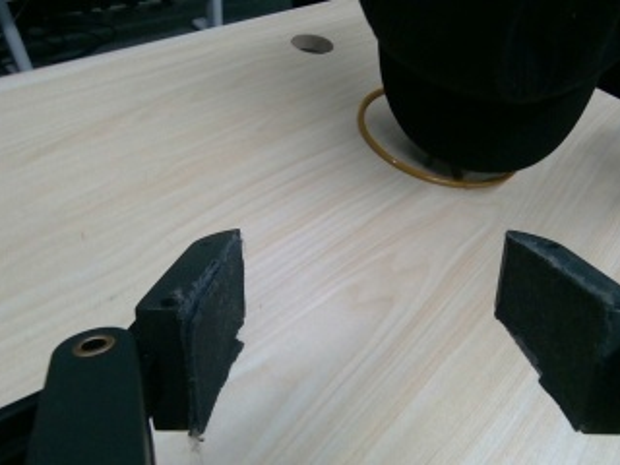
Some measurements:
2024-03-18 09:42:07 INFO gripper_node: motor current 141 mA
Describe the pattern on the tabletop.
The tabletop has a pale wood-grain pattern of fine streaks.
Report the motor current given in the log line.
The motor current is 141 mA.
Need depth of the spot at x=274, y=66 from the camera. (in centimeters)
45
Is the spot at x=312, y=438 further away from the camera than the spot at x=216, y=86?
No
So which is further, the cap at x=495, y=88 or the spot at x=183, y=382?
cap at x=495, y=88
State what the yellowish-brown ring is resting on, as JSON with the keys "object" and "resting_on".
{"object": "yellowish-brown ring", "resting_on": "tabletop"}
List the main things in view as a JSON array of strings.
["table", "black cap-like object", "thin round hoop", "dark gripper fingers", "round hole in the table"]
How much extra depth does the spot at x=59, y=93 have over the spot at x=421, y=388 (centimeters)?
14
